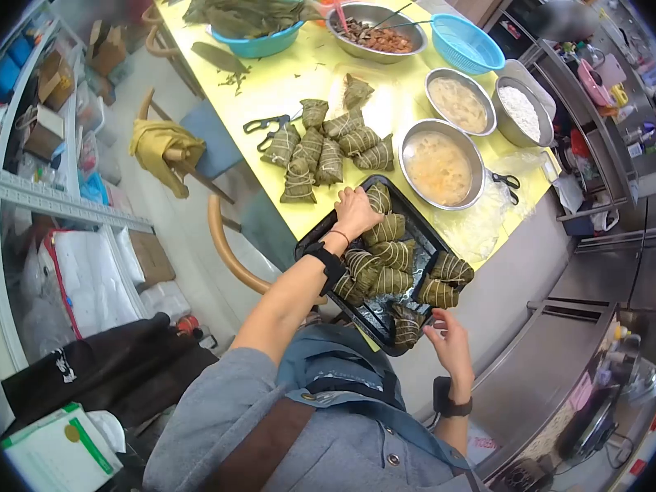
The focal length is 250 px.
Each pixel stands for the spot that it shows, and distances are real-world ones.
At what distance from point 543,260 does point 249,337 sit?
1.894m

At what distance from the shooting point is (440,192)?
0.548m

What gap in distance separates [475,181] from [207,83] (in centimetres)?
82.6

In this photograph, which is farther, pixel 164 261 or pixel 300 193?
pixel 164 261

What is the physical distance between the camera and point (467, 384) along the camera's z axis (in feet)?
1.046

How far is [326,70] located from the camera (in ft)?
1.986

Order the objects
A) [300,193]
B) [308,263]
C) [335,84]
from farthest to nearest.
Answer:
[335,84] > [300,193] > [308,263]

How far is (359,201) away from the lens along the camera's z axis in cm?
47.1

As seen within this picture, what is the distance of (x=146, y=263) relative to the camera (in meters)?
1.043

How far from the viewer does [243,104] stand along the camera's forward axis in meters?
0.591

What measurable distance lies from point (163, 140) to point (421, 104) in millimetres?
802

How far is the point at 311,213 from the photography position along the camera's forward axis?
1.891 ft

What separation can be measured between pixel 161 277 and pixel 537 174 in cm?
181.3

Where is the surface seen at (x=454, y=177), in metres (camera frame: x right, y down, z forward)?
(0.329, -0.179, 0.579)

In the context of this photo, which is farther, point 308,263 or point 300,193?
point 300,193

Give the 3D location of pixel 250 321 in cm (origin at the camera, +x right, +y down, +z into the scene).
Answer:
(-9.5, 9.2, 28.8)

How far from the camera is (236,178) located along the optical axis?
1.288 metres

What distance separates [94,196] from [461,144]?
63.00 inches

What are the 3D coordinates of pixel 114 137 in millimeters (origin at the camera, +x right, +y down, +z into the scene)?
(-1512, -764, 1170)

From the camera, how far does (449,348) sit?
1.165ft

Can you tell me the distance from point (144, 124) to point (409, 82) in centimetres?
86.6

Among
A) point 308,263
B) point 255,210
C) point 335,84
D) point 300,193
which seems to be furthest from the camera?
point 255,210
